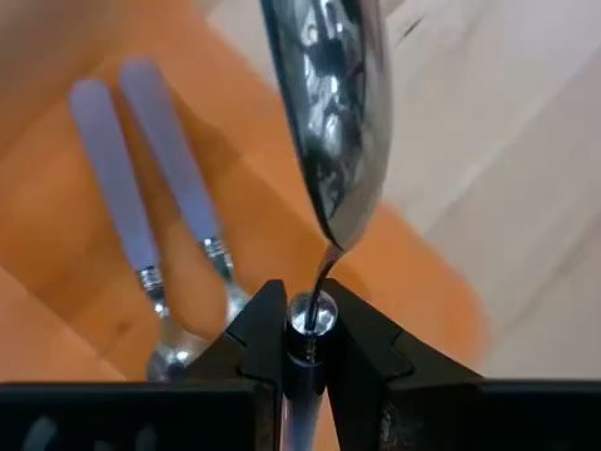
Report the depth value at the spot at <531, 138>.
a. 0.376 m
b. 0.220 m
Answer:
b
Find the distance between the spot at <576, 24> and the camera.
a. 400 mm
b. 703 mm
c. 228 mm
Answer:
c
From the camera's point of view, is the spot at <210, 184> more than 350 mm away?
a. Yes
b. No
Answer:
b
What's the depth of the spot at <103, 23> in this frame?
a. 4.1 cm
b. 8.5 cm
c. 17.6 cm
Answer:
c
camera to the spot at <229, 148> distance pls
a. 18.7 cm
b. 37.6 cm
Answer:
a
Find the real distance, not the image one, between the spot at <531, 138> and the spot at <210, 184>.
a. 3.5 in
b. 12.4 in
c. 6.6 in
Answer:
c
